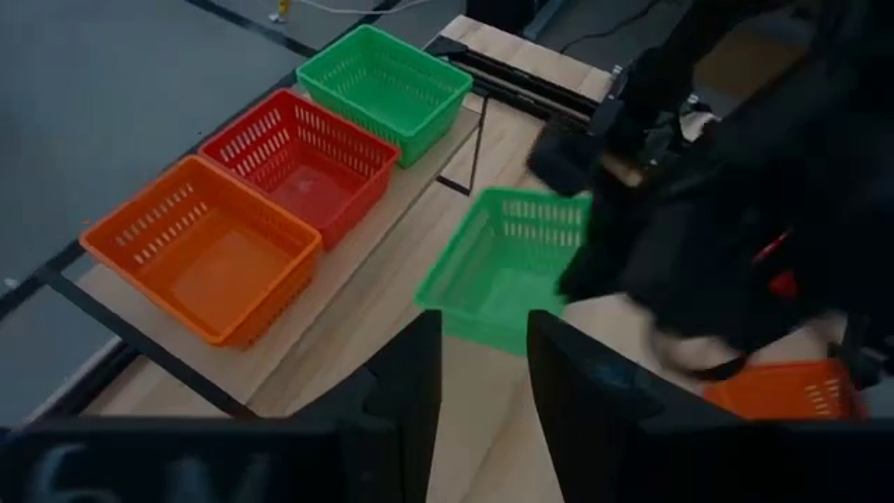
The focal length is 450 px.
[request] Which half of a mirrored copy of this photo contains the part of the orange basket near (210, 249), left or right?
[reply] right
[request] Should someone behind the camera, looking the same way, grab the orange basket near (210, 249) with their right or left hand to avoid reaching across their body?
[reply] left
